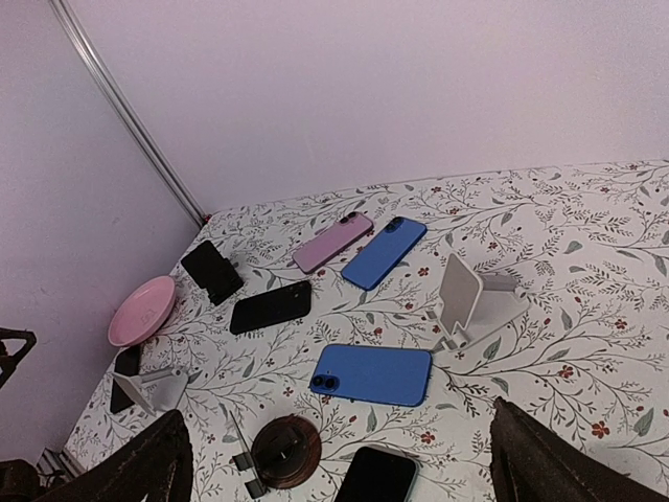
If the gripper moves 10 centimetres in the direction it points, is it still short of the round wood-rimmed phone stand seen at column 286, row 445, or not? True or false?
true
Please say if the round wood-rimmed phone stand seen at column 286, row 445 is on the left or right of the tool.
left
